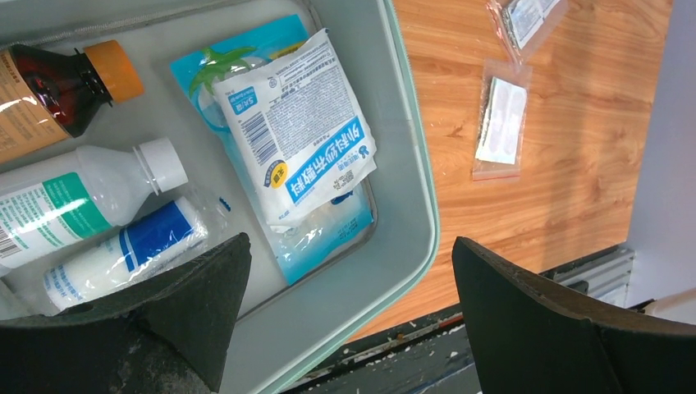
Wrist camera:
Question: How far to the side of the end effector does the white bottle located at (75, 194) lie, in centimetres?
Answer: My estimate is 13.1 cm left.

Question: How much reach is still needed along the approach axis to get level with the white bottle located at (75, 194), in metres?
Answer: Looks like 0.026 m.

